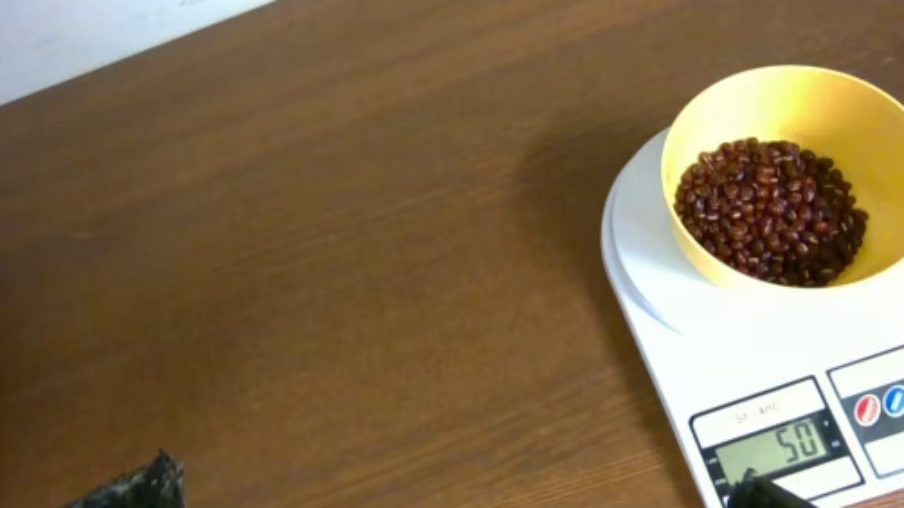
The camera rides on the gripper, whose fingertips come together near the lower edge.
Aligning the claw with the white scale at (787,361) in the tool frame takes 167 mm right and 89 mm down.
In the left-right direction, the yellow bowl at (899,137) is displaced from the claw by 206 mm right.
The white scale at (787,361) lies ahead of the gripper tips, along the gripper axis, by 183 mm.
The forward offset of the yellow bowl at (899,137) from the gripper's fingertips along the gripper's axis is 208 mm.
